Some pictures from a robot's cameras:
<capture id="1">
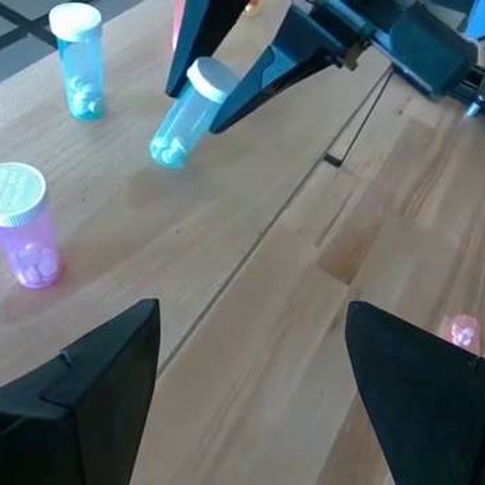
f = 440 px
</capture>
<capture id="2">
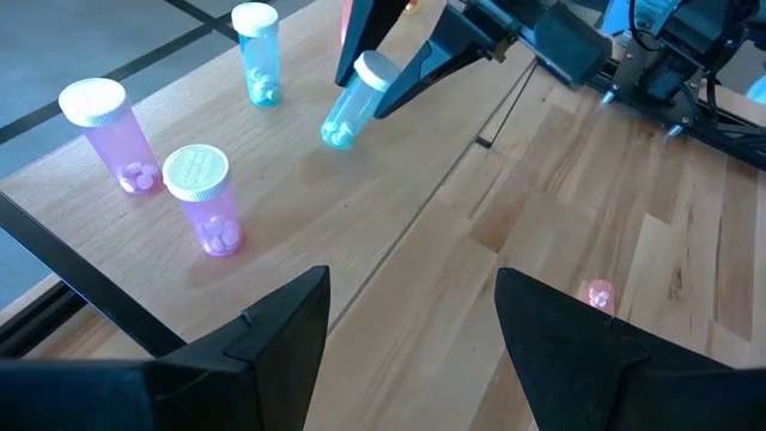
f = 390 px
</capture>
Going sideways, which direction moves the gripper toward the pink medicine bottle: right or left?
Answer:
left
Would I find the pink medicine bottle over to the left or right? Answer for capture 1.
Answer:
left
